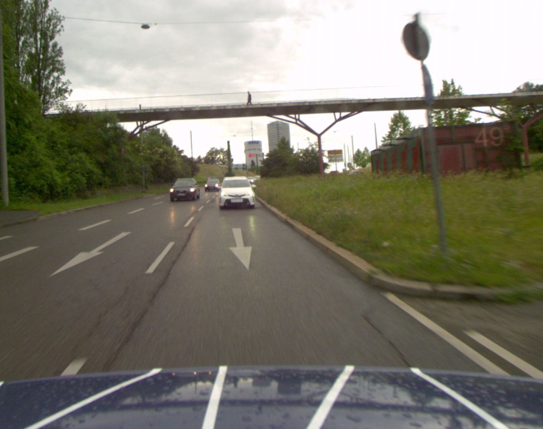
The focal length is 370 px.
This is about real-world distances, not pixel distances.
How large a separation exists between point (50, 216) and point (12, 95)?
39.9ft

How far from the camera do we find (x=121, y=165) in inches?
1207

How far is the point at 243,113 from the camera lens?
37.2 metres

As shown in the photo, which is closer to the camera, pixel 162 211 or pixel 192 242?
pixel 192 242

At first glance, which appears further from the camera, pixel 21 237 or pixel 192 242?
pixel 21 237

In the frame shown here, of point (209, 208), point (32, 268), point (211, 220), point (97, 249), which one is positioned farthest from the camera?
point (209, 208)

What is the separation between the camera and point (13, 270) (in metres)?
6.79

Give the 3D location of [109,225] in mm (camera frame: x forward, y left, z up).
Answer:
(13381, 6065, -401)

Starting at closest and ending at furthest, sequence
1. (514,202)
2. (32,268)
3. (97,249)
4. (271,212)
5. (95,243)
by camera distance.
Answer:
(32,268)
(97,249)
(95,243)
(514,202)
(271,212)

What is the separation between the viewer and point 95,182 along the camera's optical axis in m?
27.1

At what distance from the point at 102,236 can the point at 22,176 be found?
14.3 metres

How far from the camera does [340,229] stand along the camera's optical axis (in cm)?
844

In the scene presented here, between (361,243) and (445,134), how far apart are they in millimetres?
13584

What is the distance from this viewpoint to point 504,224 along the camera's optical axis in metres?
8.85

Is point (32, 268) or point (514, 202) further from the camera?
point (514, 202)

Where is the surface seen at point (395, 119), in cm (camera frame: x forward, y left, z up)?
(7304, -2298, 1824)

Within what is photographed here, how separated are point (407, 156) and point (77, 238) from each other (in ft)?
57.1

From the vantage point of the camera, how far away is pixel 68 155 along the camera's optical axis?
82.7 ft

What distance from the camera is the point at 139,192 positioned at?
37.4 meters

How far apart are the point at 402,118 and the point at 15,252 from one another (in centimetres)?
7420

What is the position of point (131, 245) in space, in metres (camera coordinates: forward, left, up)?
(9.10, 3.53, -0.78)

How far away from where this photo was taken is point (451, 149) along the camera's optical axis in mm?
18910

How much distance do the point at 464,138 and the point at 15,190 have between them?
78.8 ft
